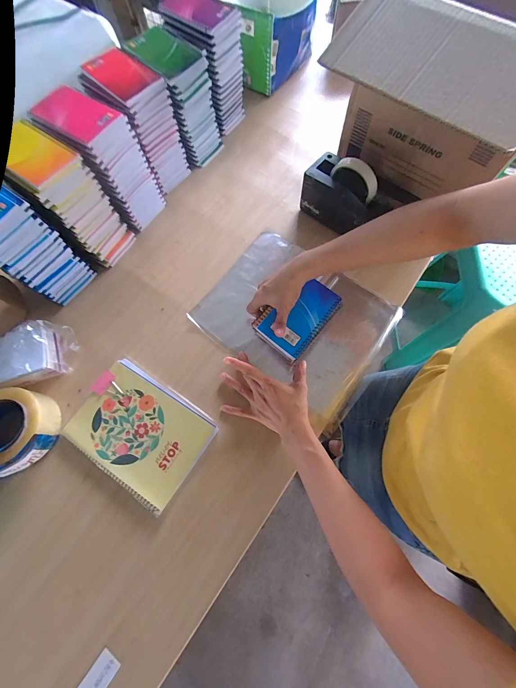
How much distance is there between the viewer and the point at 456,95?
346 millimetres

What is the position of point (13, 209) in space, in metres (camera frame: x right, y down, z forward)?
(-0.356, -0.196, 0.415)

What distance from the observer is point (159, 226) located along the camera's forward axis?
2.130 feet

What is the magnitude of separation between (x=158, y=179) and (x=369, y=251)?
1.647 ft

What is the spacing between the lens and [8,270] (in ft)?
1.50

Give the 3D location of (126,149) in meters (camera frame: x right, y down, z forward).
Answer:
(-0.241, -0.357, 0.522)

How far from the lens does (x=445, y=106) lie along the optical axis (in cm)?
34.6

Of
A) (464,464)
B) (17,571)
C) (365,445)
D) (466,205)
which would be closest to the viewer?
(464,464)

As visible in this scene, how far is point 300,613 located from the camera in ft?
3.98

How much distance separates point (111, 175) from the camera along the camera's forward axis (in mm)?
520

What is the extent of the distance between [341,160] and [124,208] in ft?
1.44

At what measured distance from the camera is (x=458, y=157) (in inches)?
19.22

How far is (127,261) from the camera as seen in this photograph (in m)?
0.62

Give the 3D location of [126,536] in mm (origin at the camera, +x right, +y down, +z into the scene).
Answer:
(-211, 308, 456)

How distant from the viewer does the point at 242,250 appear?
0.62m

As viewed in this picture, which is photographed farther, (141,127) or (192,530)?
(141,127)

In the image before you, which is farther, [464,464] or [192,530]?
[192,530]

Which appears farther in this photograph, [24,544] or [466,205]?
[24,544]

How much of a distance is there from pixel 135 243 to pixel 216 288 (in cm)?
22.7

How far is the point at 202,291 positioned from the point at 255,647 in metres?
1.54

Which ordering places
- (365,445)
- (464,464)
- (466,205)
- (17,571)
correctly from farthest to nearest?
(365,445), (17,571), (466,205), (464,464)

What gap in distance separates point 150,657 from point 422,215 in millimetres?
700

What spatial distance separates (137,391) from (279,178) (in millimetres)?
585
